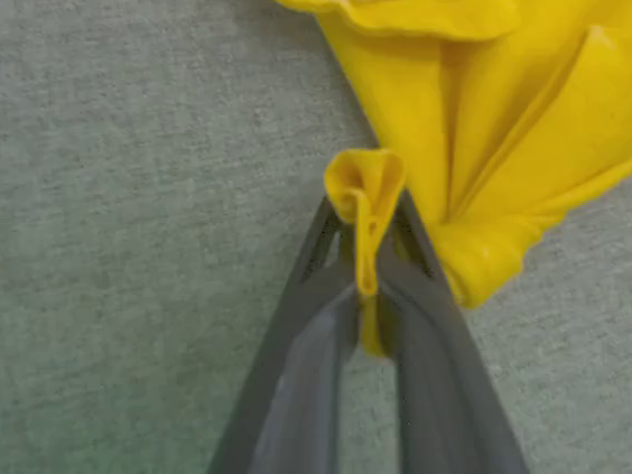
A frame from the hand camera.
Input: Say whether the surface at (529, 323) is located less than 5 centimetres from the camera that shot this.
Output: no
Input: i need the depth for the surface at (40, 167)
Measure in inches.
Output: 4.7 inches
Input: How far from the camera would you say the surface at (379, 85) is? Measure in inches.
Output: 4.9 inches
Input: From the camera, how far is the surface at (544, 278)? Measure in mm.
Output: 134 millimetres
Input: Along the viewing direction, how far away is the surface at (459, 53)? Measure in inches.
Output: 4.9 inches
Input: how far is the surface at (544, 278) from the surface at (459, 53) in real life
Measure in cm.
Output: 5.8 centimetres
